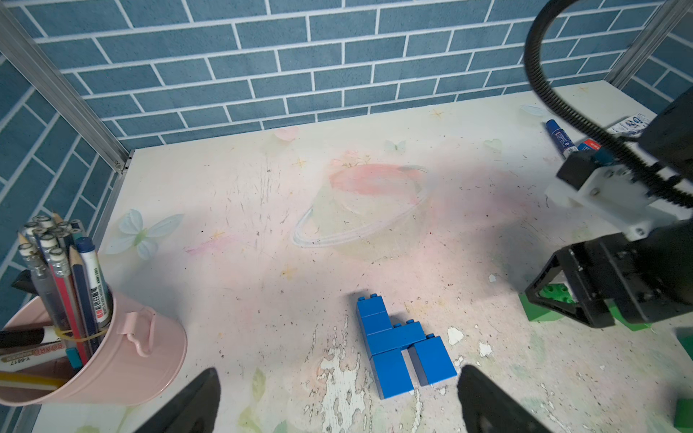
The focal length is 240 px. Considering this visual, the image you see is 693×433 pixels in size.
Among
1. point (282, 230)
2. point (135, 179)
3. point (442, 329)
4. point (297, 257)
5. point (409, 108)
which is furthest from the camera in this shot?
point (409, 108)

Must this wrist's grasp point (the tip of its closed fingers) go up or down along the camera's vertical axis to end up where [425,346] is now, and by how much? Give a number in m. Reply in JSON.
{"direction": "down", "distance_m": 0.067}

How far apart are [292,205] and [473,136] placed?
0.383 metres

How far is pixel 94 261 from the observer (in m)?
0.185

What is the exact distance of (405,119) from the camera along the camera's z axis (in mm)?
523

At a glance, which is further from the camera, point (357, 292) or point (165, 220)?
point (165, 220)

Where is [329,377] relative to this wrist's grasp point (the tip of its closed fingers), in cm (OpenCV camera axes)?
(-1.0, 10.6, 18.3)

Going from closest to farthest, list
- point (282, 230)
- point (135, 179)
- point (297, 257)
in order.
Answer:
point (297, 257)
point (282, 230)
point (135, 179)

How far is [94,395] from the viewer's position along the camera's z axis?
0.209 m

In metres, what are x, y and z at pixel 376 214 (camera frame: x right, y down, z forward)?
(0.062, -0.025, 0.394)

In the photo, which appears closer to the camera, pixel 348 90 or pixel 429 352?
pixel 429 352

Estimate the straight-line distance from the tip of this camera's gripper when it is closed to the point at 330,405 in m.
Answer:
0.212

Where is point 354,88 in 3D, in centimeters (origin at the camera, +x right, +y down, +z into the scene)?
(3.3, -28.0, 51.0)

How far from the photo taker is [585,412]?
0.256 m

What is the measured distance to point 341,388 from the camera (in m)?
0.273

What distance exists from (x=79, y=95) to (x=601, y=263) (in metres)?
0.760

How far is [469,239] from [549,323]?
5.23 inches

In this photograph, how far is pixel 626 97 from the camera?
0.550m

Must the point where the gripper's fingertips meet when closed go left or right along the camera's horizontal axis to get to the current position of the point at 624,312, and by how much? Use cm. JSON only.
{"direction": "right", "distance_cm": 20.8}

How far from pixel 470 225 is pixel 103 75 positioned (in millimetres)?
662

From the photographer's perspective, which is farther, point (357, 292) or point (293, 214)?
point (293, 214)

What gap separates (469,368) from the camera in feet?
0.289

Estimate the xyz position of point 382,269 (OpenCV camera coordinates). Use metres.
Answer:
(0.062, 0.051, 0.345)

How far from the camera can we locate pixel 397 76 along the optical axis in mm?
507

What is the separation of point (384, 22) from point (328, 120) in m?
0.195

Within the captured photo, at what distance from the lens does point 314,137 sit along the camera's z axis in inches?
19.62

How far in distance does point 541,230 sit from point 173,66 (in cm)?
66.3
